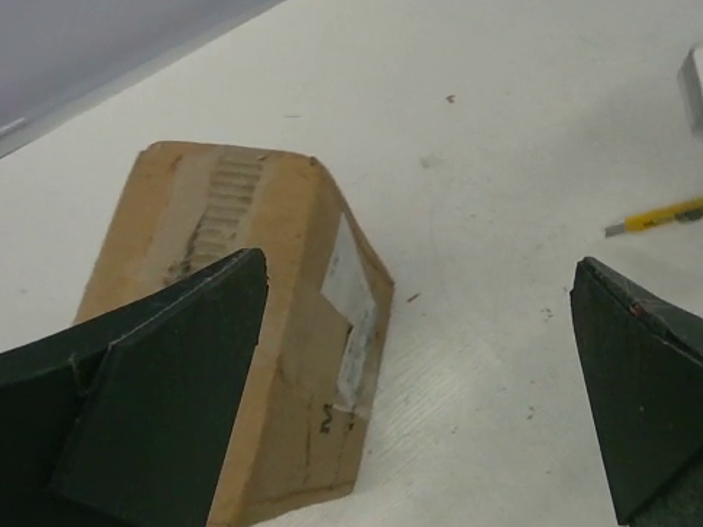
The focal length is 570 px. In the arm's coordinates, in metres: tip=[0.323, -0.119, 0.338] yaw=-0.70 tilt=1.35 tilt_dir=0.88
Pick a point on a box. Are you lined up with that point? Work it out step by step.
Box: pixel (198, 202)
Spot straight below the gripper: (440, 412)
Offset right in the picture ≈ -0.112 m
Offset up in the picture ≈ 0.068 m
Picture right, in the arm's axes = (cos(yaw), sin(yaw)) = (cos(-0.70), sin(-0.70)) = (0.765, -0.644)
Picture up, in the arm's axes = (-sin(yaw), cos(yaw)) = (0.644, 0.765)
Move = offset right · picture right + offset up · picture up = -0.112 · (0.765, -0.644) + 0.068 · (0.644, 0.765) = (-0.042, 0.124) m
Target = tip + move = (0.323, -0.119) + (-0.042, 0.124) = (0.281, 0.005) m
Distance to move = √((-0.042)² + 0.124²) = 0.131 m
Lined up (within 0.02 m)? 0.131 ≥ 0.02, so no
